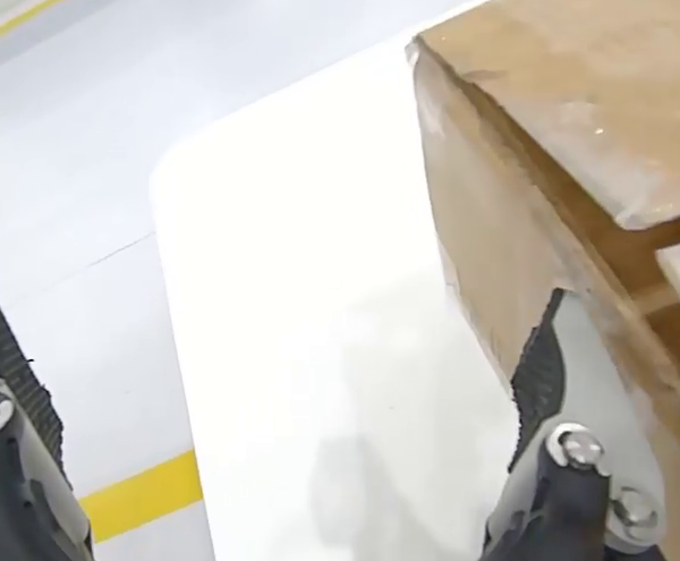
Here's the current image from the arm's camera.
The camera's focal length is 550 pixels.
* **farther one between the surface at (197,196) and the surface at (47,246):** the surface at (47,246)
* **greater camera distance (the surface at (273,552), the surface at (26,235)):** the surface at (26,235)
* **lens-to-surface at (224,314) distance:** 341 mm
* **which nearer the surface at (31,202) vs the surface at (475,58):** the surface at (475,58)
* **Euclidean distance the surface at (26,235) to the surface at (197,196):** 1362 mm
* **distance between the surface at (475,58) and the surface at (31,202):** 1728 mm
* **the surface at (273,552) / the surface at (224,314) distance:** 142 mm
